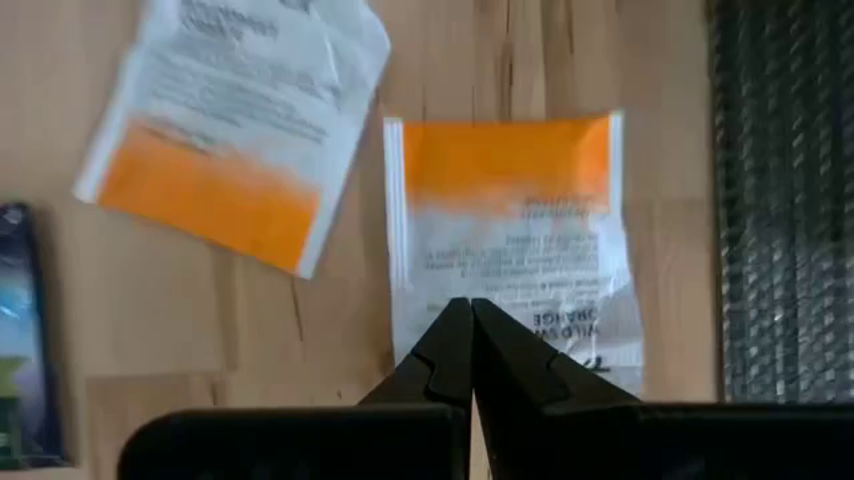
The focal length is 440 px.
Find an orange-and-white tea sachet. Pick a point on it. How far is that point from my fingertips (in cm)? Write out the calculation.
Where the fingertips would meet: at (475, 315), depth ≈ 10.9 cm
Orange-and-white tea sachet: at (514, 240), depth ≈ 11.6 cm
Ahead = object depth - fingertip depth = 11.6 - 10.9 = 0.7 cm
Right of the fingertips ≈ 1.1 cm
Down from the fingertips ≈ -1.9 cm
Total distance = sqrt(ahead^2 + right^2 + down^2) = sqrt(0.7^2 + 1.1^2 + (-1.9)^2) = 2.3 cm
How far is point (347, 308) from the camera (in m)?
0.120
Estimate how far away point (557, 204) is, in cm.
11.7
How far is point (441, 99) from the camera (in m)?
0.119
